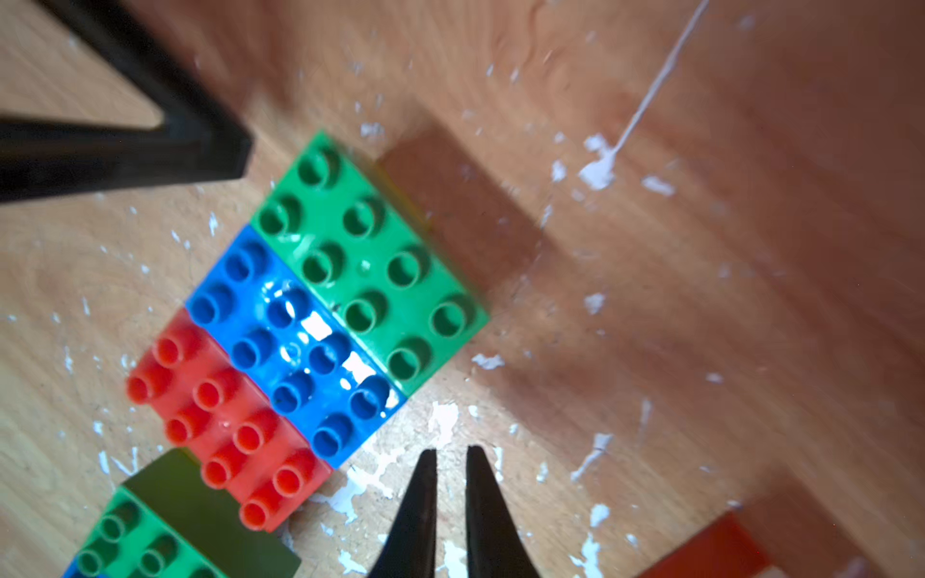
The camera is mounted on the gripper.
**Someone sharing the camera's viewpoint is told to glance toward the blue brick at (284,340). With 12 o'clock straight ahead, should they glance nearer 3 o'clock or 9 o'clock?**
9 o'clock

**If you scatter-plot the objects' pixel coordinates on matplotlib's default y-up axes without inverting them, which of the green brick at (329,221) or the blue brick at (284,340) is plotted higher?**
the blue brick

